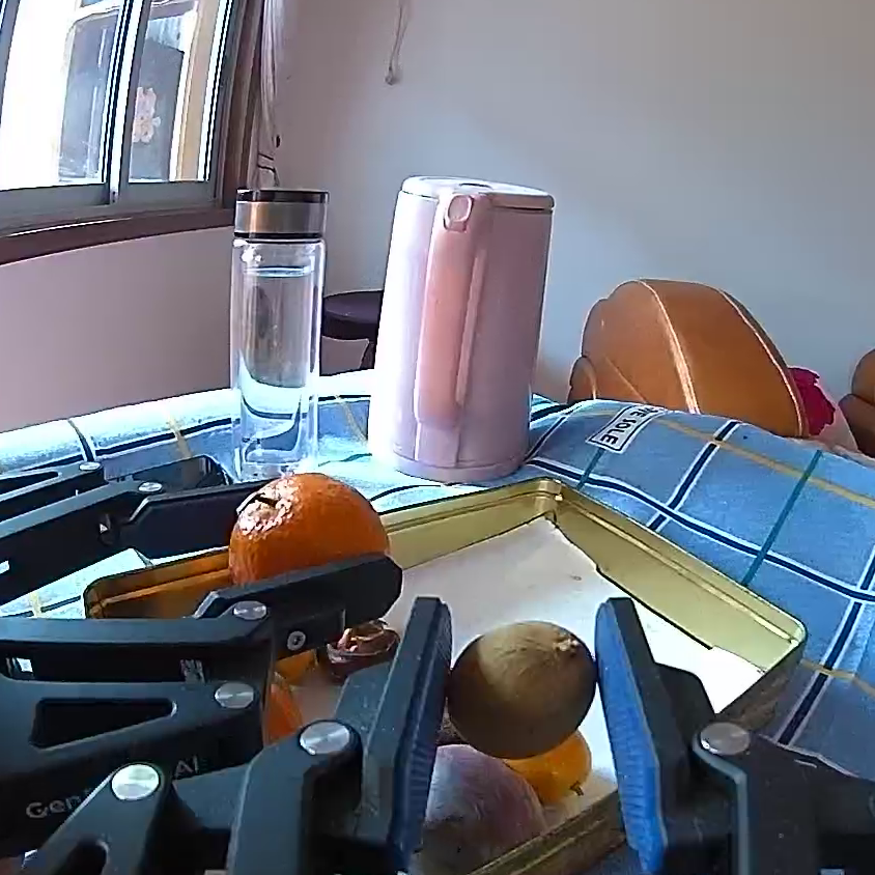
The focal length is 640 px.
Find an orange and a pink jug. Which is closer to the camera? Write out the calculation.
Orange: at (300, 523), depth: about 15.6 cm
Pink jug: at (467, 246), depth: about 38.1 cm
Compare the depths: 15.6 < 38.1
Answer: orange
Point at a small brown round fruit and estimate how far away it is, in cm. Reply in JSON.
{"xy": [524, 686], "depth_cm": 10.8}
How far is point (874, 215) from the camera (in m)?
2.28
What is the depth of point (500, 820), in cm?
16.7
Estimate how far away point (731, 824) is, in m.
0.06
